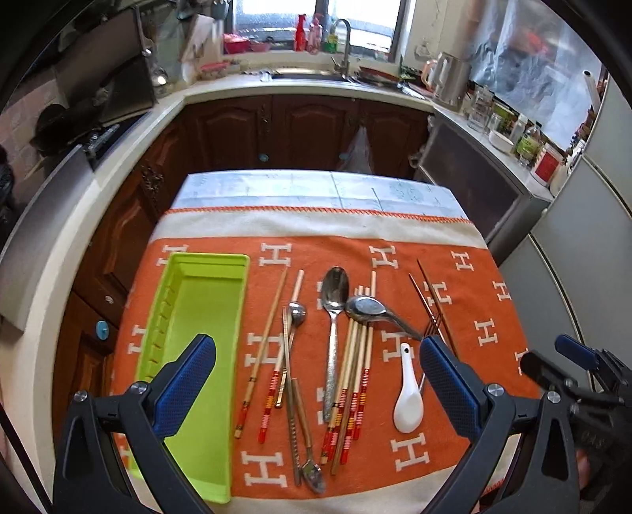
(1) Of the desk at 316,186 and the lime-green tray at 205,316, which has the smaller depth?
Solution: lime-green tray
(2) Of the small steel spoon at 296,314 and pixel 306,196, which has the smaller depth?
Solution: small steel spoon at 296,314
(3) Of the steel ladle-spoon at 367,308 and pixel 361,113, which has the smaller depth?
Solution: steel ladle-spoon at 367,308
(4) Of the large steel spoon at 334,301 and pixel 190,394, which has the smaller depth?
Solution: pixel 190,394
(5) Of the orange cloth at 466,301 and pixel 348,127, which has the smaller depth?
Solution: orange cloth at 466,301
